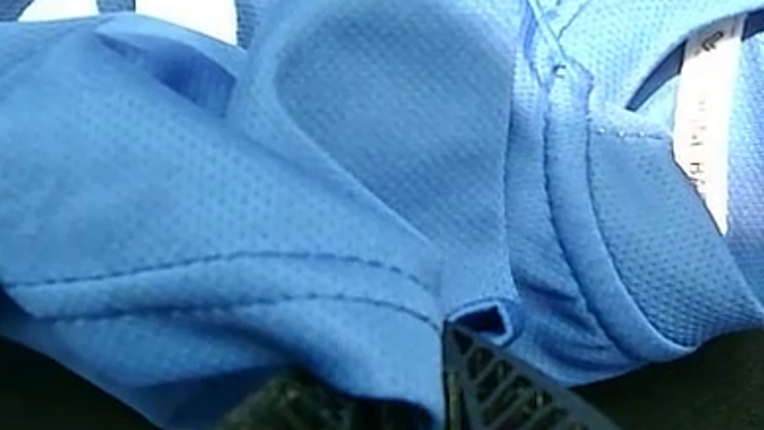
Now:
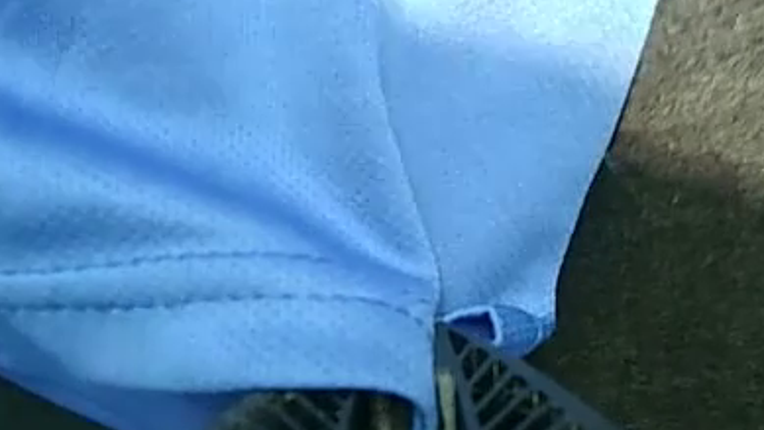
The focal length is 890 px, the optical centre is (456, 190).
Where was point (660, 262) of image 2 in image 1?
[757, 362]
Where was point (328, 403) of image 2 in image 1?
on the gripper
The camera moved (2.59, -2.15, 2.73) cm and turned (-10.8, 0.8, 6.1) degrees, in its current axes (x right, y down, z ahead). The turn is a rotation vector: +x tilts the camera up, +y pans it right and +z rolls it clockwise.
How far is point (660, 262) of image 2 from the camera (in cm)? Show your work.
Match in image 1: (757, 362)
Lens distortion: small
Without the rotation = (757, 362) rotated by (10.8, -0.8, -6.1) degrees = (746, 161)
Parallax in y = 161 − 262 = -101 px
Pixels from centre = 161 − 190 = -29 px
Depth = (focal length × move down − pixels from centre × move ahead) ÷ parallax = (890 × (-2.15) − (-29) × 2.73) ÷ (-101) = (-1913.5 − (-79.17)) ÷ (-101) = -1834.33 ÷ (-101) = 18.2 cm
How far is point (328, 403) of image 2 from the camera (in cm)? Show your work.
Match in image 1: it moves with the camera, so can't triangulate
Depth by eye ≈ 11.4 cm
